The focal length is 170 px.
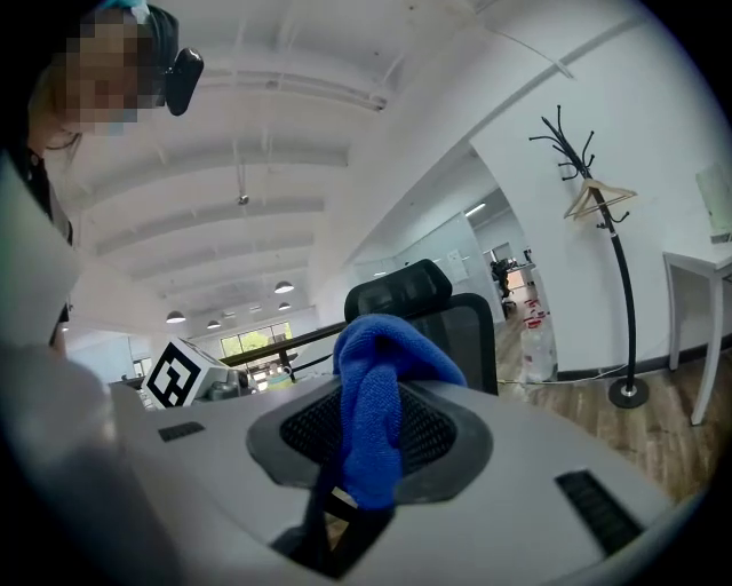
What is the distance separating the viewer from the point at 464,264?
3.411 metres

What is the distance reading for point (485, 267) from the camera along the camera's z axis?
304.9 centimetres

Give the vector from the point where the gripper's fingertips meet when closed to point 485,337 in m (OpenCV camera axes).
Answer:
(0.345, 0.082, 0.339)

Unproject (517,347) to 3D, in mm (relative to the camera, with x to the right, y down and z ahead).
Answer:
(1871, 715, 1755)

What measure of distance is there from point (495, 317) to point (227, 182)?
563.2cm

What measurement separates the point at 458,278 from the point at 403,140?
2.946 meters

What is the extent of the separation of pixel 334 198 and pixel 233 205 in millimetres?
2106

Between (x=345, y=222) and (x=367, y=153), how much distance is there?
4.273ft

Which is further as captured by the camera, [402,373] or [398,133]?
[398,133]

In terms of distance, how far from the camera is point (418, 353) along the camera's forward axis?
0.091 meters

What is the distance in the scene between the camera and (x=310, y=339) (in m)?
1.307

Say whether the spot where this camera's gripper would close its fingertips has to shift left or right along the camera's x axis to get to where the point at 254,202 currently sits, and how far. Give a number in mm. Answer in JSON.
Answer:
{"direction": "left", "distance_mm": 2342}

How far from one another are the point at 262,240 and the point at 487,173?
522.9 centimetres

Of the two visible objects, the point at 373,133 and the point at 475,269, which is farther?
the point at 475,269

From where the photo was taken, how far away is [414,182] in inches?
66.36

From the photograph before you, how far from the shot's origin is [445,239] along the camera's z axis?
3665 mm

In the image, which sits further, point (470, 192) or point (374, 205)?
point (470, 192)

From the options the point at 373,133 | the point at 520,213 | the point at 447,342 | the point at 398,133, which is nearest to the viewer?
the point at 447,342

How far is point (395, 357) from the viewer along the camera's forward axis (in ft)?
0.306

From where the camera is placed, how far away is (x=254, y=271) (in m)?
4.870

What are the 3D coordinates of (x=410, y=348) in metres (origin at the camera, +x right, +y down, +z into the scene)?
(0.022, 0.032, 0.091)

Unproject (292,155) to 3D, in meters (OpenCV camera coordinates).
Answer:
(-1.241, -2.161, 2.187)

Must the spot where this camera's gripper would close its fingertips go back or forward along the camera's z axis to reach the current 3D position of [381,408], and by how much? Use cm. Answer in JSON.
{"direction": "back", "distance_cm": 2.9}

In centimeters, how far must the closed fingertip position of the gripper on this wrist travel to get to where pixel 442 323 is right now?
47.6

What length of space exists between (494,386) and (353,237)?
3.013 meters

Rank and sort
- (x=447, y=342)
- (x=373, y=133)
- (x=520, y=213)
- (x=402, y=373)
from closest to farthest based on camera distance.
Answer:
1. (x=402, y=373)
2. (x=447, y=342)
3. (x=520, y=213)
4. (x=373, y=133)

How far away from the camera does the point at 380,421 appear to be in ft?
0.250
